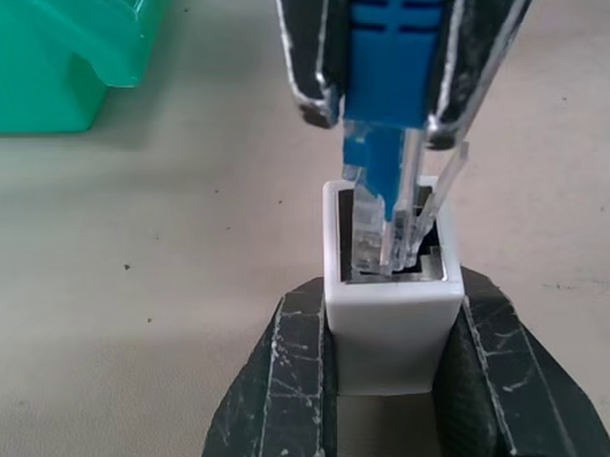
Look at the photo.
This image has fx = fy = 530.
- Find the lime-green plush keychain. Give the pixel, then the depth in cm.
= not in frame
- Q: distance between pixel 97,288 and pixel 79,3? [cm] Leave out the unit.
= 5.7
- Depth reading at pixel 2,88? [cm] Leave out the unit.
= 12.8
